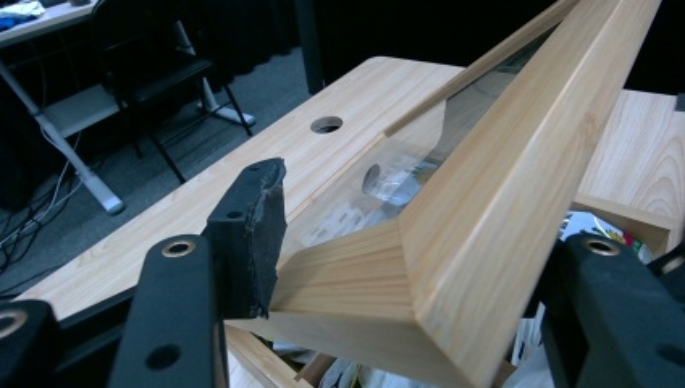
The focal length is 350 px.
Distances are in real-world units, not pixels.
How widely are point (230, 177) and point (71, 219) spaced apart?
154.0cm

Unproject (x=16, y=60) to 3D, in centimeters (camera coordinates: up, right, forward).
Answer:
(59.1, -144.0, 154.3)

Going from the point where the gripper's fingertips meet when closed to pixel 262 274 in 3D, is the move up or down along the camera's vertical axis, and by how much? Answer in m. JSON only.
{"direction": "down", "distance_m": 0.025}

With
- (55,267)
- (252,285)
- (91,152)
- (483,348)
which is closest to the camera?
(483,348)

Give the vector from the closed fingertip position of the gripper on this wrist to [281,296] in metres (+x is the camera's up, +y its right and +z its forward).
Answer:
(-0.037, -0.024, 0.003)

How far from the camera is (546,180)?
0.251 feet

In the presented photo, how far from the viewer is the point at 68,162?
1.75 m

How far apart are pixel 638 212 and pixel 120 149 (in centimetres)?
229.5

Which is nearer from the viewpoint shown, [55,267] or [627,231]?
[627,231]

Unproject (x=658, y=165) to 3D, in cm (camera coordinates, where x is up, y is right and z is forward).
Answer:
(3.0, 32.9, 36.3)

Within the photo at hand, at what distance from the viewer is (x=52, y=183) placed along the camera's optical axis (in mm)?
1772

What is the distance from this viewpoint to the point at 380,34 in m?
1.24

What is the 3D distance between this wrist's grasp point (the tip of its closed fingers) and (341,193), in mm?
187

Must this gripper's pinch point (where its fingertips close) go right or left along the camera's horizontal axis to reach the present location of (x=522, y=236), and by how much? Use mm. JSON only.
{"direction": "right", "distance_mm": 32}

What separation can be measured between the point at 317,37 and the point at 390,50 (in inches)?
15.94

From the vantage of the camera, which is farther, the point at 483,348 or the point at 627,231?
the point at 627,231

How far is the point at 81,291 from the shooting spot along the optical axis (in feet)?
1.16

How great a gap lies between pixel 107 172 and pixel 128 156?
14.3 centimetres

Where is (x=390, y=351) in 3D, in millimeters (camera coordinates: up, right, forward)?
(-33, 10, 74)

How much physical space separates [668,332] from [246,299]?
8.2 centimetres

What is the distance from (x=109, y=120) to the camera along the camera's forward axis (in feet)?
6.26

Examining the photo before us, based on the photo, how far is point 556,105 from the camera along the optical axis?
0.08 m

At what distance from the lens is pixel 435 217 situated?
0.08 meters

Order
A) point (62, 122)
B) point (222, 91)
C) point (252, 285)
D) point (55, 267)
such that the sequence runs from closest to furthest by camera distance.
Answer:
1. point (252, 285)
2. point (55, 267)
3. point (62, 122)
4. point (222, 91)

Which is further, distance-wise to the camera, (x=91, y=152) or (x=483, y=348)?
(x=91, y=152)

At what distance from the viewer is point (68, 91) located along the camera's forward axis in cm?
172.7

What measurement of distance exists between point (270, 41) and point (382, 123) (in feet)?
8.34
